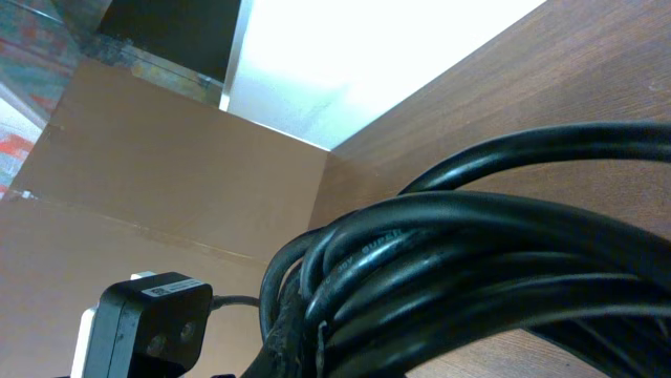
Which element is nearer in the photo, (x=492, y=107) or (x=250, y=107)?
(x=492, y=107)

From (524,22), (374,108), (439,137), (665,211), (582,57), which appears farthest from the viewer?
(374,108)

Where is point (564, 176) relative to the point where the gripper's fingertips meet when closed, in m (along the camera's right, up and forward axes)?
(0.239, 0.046, 0.253)

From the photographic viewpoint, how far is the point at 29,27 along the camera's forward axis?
2415 mm

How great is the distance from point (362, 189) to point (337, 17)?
37.5cm

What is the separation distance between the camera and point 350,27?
23.41 inches

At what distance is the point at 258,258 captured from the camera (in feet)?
3.277

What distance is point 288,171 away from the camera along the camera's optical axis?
1.071 meters

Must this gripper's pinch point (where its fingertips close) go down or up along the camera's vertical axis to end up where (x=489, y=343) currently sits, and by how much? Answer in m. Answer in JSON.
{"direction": "down", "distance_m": 0.132}

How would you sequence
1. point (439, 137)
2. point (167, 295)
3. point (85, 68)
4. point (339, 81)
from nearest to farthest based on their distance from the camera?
point (167, 295) → point (439, 137) → point (339, 81) → point (85, 68)

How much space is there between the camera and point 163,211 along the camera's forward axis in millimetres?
939

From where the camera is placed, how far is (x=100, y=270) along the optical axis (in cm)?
87.0

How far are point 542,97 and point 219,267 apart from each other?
86.5cm

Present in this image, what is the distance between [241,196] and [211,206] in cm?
9.0

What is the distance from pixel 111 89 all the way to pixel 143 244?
0.450m

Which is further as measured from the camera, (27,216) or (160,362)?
(27,216)

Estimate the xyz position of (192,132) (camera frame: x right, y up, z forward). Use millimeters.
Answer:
(-414, 163, 1001)

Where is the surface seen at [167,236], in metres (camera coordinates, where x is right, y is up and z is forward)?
(-0.455, -0.134, 0.932)

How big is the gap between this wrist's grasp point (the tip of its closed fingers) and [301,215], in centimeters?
97.2

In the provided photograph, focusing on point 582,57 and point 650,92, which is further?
point 582,57

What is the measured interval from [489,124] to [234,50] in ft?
1.889

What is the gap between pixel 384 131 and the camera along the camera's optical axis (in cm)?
79.8

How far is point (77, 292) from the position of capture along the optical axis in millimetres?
844

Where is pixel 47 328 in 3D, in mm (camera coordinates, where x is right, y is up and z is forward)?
(-686, -337, 811)

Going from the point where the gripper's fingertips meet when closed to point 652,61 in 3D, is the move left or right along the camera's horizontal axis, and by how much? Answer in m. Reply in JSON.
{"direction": "right", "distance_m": 0.292}

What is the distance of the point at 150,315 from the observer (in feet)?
0.456

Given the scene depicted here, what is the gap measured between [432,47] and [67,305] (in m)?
1.015
